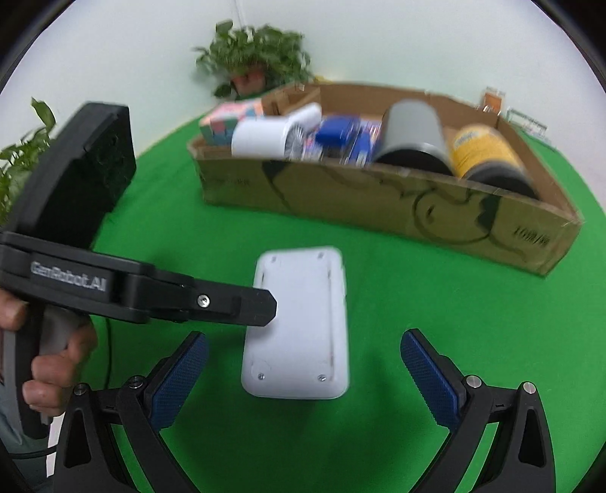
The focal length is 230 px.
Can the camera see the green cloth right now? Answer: yes
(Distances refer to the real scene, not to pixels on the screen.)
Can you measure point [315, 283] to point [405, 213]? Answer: 9.2 cm
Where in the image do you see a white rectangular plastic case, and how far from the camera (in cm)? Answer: [299, 326], 14.0 cm
